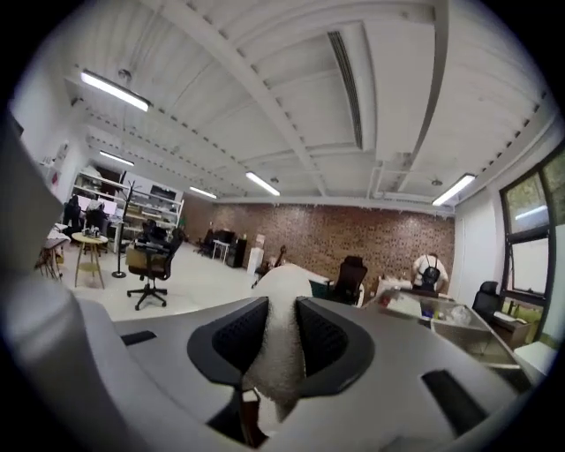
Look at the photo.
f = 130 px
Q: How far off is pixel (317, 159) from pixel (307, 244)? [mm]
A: ~2401 mm
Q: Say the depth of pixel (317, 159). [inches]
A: ~96 in
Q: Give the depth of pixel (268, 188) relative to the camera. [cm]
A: ~335 cm
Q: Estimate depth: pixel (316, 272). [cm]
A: ~371 cm
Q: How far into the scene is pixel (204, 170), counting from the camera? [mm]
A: ~3498 mm
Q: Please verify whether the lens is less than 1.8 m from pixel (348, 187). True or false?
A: false
